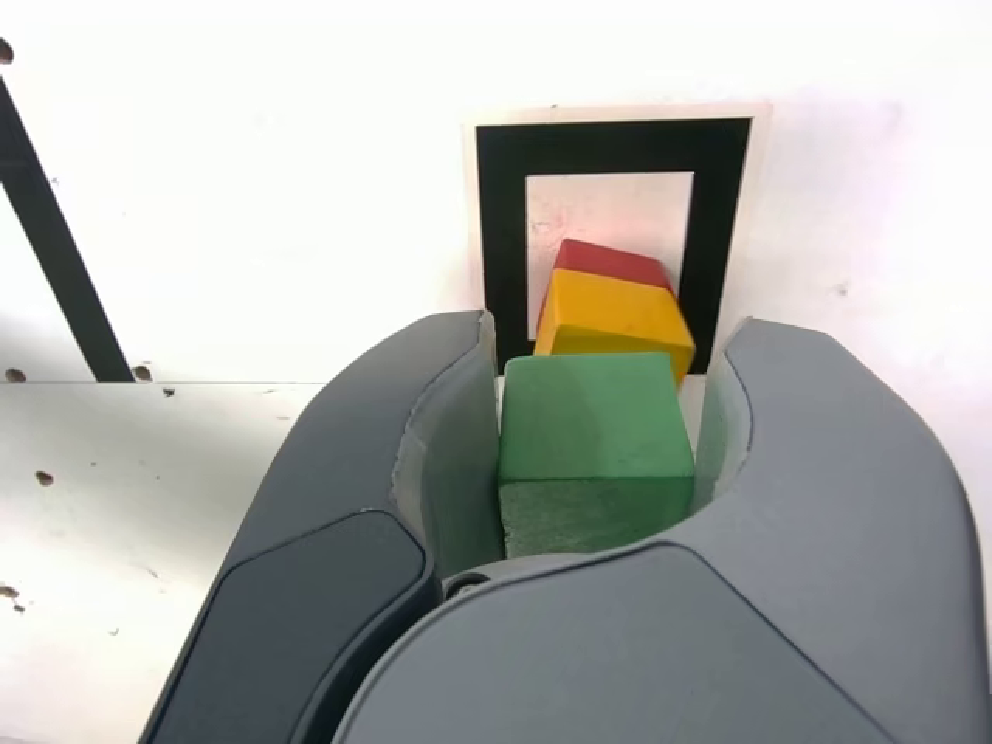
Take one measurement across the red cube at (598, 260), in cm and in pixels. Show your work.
Actual span ≈ 4.4 cm
Opposite edges: (558, 252), (668, 276)
Apparent span = sqrt((668 - 558)^2 + (276 - 252)^2) = 113 px
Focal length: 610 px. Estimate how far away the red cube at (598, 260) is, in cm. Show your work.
Distance = focal length * actual span / apparent span = 610 * 4.4 / 113 = 23.8 cm
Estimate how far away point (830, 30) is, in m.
0.196
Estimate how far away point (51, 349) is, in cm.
28.0
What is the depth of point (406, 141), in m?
0.222
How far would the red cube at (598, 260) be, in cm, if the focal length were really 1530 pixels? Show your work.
Distance = focal length * actual span / apparent span = 1530 * 4.4 / 113 = 59.6 cm
